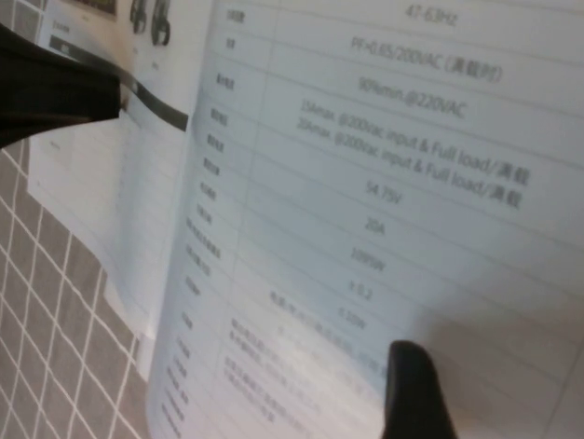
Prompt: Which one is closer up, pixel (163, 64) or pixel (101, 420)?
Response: pixel (163, 64)

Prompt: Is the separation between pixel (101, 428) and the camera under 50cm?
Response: yes

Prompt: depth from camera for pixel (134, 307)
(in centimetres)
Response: around 31.2cm

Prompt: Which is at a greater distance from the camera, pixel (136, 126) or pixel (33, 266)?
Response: pixel (33, 266)

